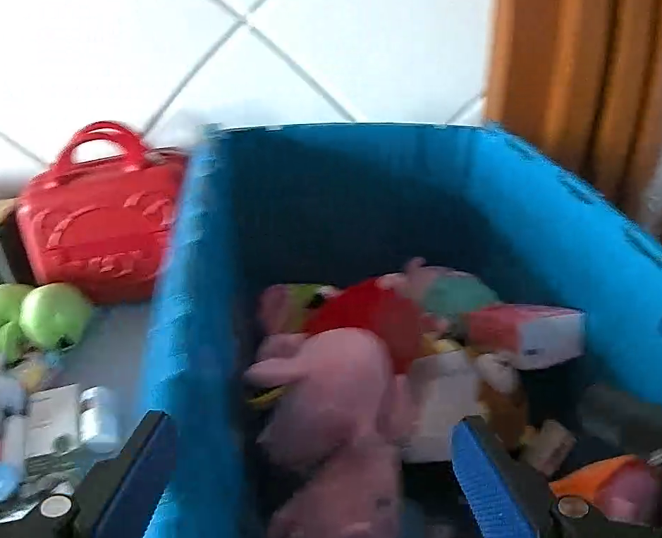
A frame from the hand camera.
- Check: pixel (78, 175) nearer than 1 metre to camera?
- Yes
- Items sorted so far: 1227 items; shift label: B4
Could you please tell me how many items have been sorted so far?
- So far, 1227 items have been sorted.
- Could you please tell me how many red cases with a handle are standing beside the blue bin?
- There is one red case with a handle beside the blue bin.
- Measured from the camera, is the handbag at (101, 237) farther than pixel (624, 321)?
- Yes
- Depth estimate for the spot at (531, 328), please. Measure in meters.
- 0.375 metres
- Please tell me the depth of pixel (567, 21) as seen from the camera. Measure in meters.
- 0.565 metres
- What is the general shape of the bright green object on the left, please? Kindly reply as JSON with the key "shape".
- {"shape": "round"}
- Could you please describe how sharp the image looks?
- Somewhat blurry
